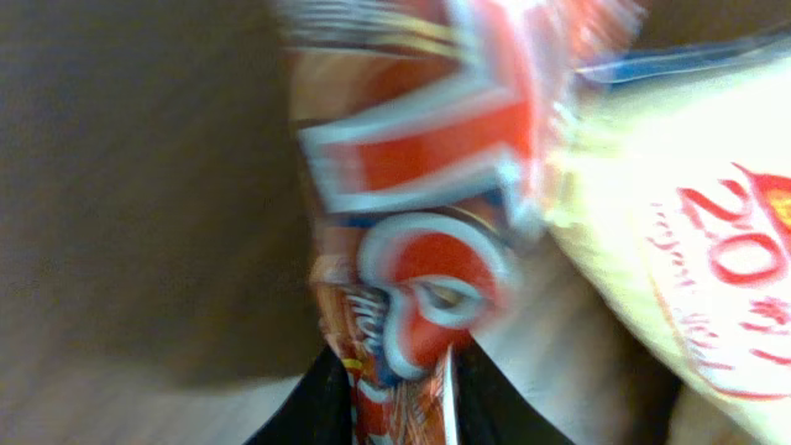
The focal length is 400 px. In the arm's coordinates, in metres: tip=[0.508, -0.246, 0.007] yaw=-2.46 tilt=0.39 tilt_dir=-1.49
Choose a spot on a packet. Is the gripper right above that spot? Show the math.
Packet: at (671, 223)
Going straight down, the gripper lands at: (390, 368)
Gap right in the picture ≈ 0.088 m
Gap up in the picture ≈ 0.033 m
Picture right, in the arm's axes = (cos(yaw), sin(yaw)) = (cos(-2.46), sin(-2.46)) = (-0.777, -0.630)
Picture up, in the arm's axes = (-sin(yaw), cos(yaw)) = (0.630, -0.777)
Move = gap right · picture right + gap up · picture up = 0.088 · (-0.777, -0.630) + 0.033 · (0.630, -0.777) = (-0.048, -0.081) m
New position = tip + move = (0.508, -0.246) + (-0.048, -0.081) = (0.460, -0.327) m
Distance to move = √((-0.048)² + (-0.081)²) = 0.094 m
Lined up (within 0.02 m)? 0.094 ≥ 0.02, so no
